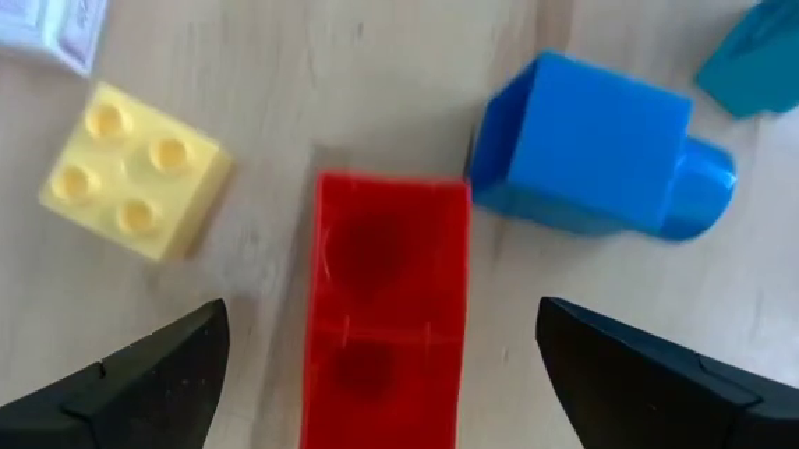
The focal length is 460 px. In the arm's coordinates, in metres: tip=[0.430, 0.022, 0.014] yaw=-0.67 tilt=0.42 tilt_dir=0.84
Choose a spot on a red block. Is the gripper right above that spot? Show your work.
Red block: at (384, 328)
Spot straight below the gripper: (394, 326)
Gap right in the image ≈ -0.004 m
Gap up in the image ≈ 0.002 m
Image right, in the arm's axes = (cos(yaw), sin(yaw)) = (cos(-0.67), sin(-0.67)) = (0.784, -0.621)
Image up, in the arm's axes = (-sin(yaw), cos(yaw)) = (0.621, 0.784)
Move = gap right × image right + gap up × image up = -0.004 × (0.784, -0.621) + 0.002 × (0.621, 0.784) = (-0.002, 0.004) m
Goal = tip + move = (0.430, 0.022) + (-0.002, 0.004) = (0.428, 0.026) m
Length of the move = √((-0.002)² + 0.004²) = 0.004 m
Lined up (within 0.02 m)? 0.004 < 0.02, so yes
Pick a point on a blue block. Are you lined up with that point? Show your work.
Blue block: at (600, 145)
Spot straight below the gripper: (394, 326)
Gap right in the image ≈ 0.045 m
Gap up in the image ≈ 0.042 m
Image right, in the arm's axes = (cos(yaw), sin(yaw)) = (cos(-0.67), sin(-0.67)) = (0.784, -0.621)
Image up, in the arm's axes = (-sin(yaw), cos(yaw)) = (0.621, 0.784)
Move = gap right × image right + gap up × image up = 0.045 × (0.784, -0.621) + 0.042 × (0.621, 0.784) = (0.061, 0.005) m
Goal = tip + move = (0.430, 0.022) + (0.061, 0.005) = (0.491, 0.027) m
Length of the move = √(0.061² + 0.005²) = 0.061 m
Lined up (within 0.02 m)? 0.061 ≥ 0.02, so no
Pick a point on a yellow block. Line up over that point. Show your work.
Yellow block: at (137, 172)
Spot straight below the gripper: (394, 326)
Gap right in the image ≈ -0.061 m
Gap up in the image ≈ 0.036 m
Image right, in the arm's axes = (cos(yaw), sin(yaw)) = (cos(-0.67), sin(-0.67)) = (0.784, -0.621)
Image up, in the arm's axes = (-sin(yaw), cos(yaw)) = (0.621, 0.784)
Move = gap right × image right + gap up × image up = -0.061 × (0.784, -0.621) + 0.036 × (0.621, 0.784) = (-0.025, 0.066) m
Goal = tip + move = (0.430, 0.022) + (-0.025, 0.066) = (0.405, 0.088) m
Length of the move = √((-0.025)² + 0.066²) = 0.071 m
Already lined up (within 0.02 m)? 0.071 ≥ 0.02, so no
